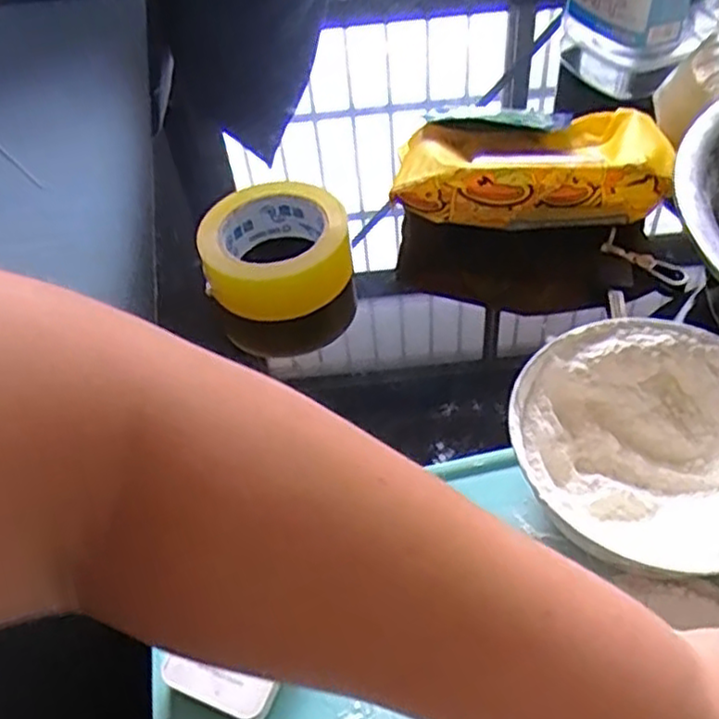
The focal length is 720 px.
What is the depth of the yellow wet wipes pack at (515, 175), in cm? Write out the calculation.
Edges: (390, 186), (674, 163)
True size ≈ 21.6 cm
Size in the image = √((674 - 390)² + (186 - 163)²) = 285 px
Depth = focal length · true size / size in the image = 720 · 21.6 / 285 = 54.6 cm
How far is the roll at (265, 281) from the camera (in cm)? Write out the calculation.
Edges: (197, 251), (351, 251)
True size ≈ 11.4 cm
Size in the image = 351 - 197 = 154 px
Depth = focal length · true size / size in the image = 720 · 11.4 / 154 = 53.3 cm
